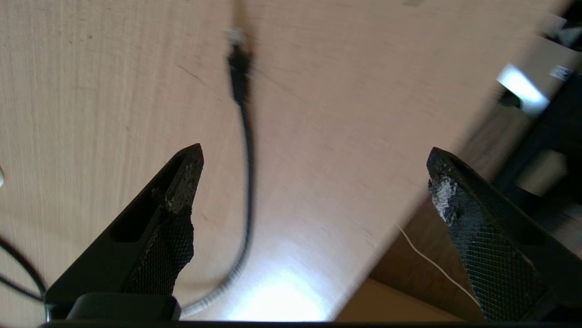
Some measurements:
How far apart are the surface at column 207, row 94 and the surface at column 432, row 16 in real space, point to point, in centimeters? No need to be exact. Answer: That's roughly 14 centimeters.
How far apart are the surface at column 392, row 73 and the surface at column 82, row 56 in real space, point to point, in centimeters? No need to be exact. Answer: That's roughly 21 centimeters.
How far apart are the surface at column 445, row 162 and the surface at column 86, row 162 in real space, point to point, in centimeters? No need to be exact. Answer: That's roughly 26 centimeters.
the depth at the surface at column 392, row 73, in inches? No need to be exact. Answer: Somewhere near 7 inches.
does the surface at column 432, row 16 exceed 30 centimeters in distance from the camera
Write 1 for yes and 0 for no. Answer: 0
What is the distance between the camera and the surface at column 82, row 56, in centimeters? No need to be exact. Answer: 20 centimeters from the camera.
